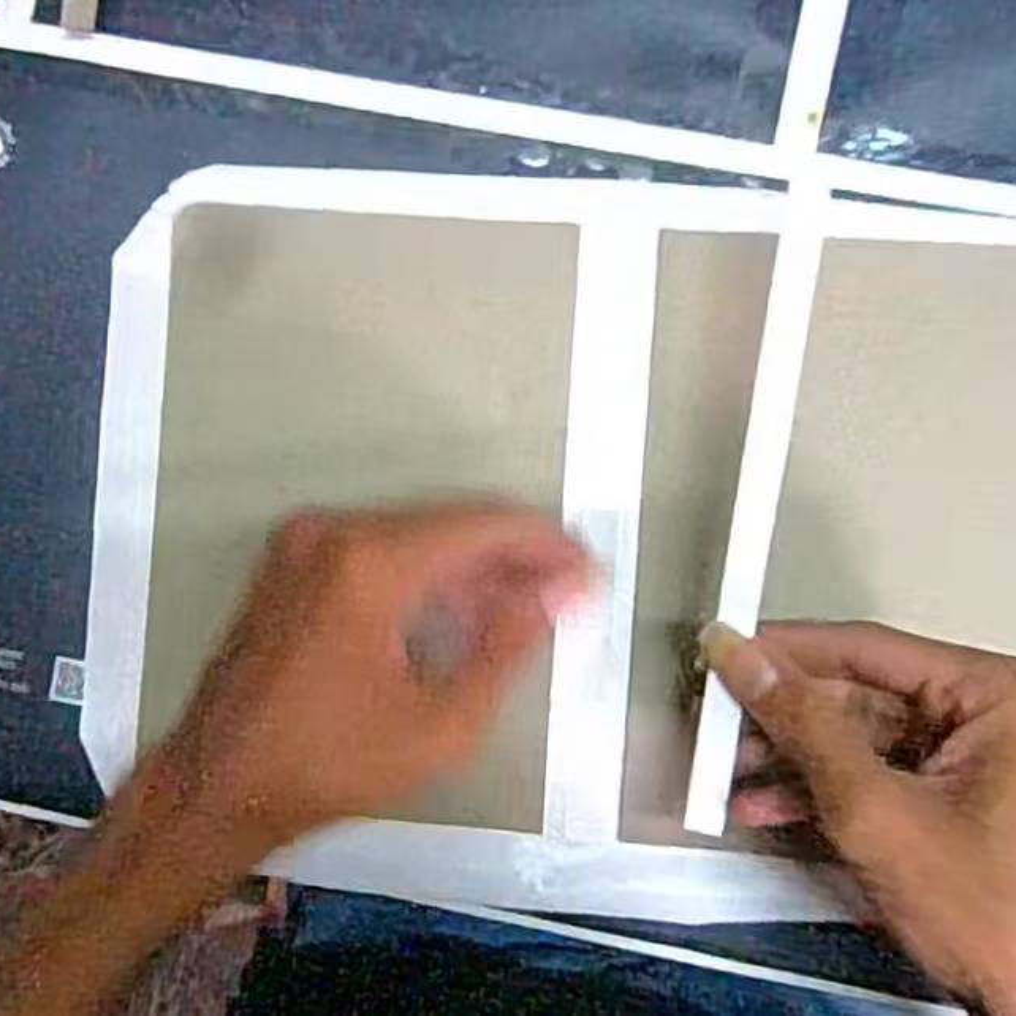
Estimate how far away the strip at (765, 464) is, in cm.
32.1
